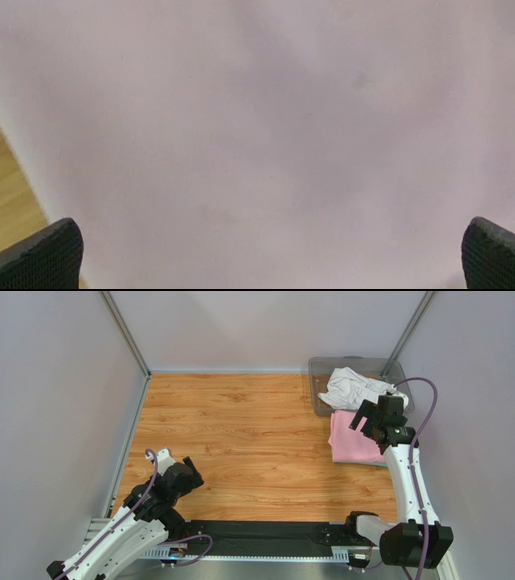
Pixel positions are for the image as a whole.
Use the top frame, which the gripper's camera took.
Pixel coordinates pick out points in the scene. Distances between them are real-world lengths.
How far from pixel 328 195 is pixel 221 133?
0.050 meters

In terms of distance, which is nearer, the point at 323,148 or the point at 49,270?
the point at 49,270

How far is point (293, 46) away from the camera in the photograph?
0.832 ft

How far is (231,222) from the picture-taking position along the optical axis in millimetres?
265

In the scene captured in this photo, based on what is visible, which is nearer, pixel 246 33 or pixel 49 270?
pixel 49 270

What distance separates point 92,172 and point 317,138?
3.66 inches

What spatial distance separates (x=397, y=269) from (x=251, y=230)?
0.061 meters

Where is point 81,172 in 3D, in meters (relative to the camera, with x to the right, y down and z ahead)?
(-0.071, 0.012, 0.262)

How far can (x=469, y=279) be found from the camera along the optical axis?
0.141m

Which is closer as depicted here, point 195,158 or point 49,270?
point 49,270

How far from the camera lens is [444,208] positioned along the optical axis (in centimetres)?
24.5

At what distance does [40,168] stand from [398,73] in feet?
0.488

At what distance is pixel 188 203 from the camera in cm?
26.6

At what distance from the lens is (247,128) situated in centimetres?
26.0

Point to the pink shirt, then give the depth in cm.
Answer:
(270, 286), 26.5 cm

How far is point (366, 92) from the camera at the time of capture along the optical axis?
0.252 m

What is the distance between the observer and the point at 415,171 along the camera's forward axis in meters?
0.248

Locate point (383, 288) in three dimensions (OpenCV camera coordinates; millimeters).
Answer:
(51, 58, 253)
